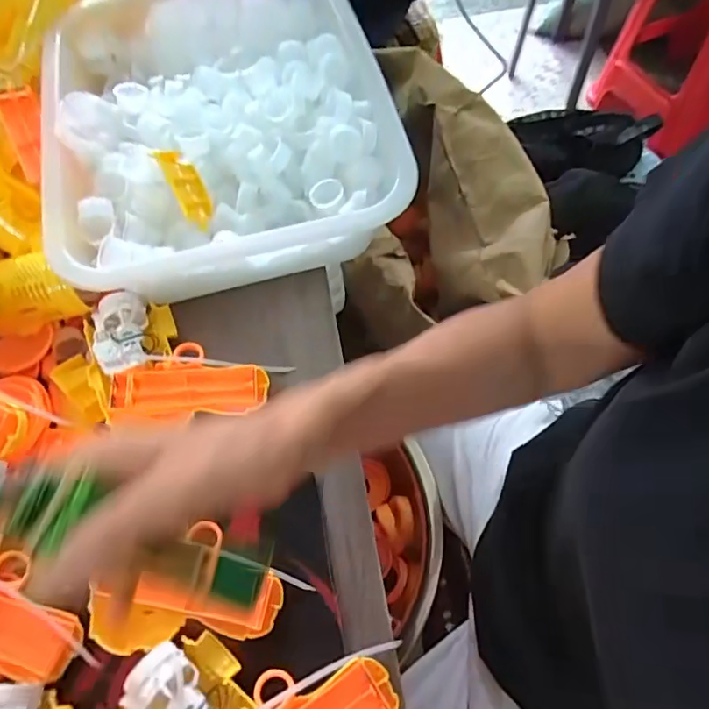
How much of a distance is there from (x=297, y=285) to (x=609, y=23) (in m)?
1.64

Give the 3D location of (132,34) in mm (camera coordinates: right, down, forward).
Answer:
(-234, -335, 570)

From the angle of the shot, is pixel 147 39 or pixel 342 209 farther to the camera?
pixel 147 39

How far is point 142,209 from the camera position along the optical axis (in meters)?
0.45

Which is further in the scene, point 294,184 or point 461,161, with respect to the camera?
point 461,161

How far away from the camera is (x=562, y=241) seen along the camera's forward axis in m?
0.73

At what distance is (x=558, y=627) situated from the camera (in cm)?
30.4

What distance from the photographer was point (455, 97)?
0.69 metres

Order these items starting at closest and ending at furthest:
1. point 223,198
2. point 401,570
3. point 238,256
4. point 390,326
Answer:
point 238,256 → point 223,198 → point 401,570 → point 390,326

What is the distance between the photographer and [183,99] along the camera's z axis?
50.3cm

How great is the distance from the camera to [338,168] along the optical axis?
1.534ft

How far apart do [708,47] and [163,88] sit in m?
1.30

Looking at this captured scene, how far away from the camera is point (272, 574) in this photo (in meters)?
0.35

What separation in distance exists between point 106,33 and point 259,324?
0.36 metres

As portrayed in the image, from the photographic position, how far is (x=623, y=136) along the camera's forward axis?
850 mm

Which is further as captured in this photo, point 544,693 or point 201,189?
point 201,189

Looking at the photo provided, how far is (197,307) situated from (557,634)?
37.6cm

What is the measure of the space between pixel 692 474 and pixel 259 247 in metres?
0.33

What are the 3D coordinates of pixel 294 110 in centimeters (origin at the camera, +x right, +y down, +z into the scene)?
(-5.6, -22.2, 49.4)

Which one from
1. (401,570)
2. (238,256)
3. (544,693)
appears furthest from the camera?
(401,570)

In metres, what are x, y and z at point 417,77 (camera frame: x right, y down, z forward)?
(0.084, -0.366, 0.716)

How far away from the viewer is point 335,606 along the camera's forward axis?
34.9cm

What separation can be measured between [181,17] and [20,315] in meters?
0.36
